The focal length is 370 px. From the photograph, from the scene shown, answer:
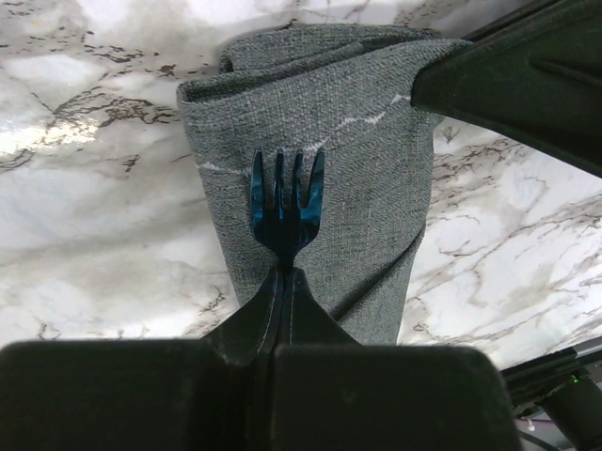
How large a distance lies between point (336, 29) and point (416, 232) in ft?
0.301

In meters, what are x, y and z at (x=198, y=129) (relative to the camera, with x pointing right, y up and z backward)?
(-0.032, 0.031, -0.113)

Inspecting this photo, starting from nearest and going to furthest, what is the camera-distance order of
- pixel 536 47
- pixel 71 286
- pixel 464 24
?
pixel 536 47
pixel 464 24
pixel 71 286

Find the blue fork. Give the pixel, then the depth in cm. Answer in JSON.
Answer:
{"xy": [287, 202], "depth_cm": 12.6}

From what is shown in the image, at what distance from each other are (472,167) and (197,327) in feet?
0.537

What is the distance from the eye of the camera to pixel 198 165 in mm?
125

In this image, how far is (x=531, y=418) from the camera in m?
0.472

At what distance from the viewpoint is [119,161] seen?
0.426 ft

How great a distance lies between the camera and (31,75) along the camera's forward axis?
107 millimetres

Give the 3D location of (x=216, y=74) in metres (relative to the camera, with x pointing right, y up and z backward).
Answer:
(-0.029, 0.052, -0.122)

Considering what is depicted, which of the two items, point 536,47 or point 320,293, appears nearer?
point 536,47

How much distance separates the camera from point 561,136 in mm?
122

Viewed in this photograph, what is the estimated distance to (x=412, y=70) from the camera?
4.89 inches

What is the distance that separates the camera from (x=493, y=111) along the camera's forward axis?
125 millimetres

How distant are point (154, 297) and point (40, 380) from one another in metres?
0.151

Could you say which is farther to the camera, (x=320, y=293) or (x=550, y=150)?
(x=320, y=293)

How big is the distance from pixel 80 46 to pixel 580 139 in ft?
0.521

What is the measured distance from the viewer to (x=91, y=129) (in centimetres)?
12.1
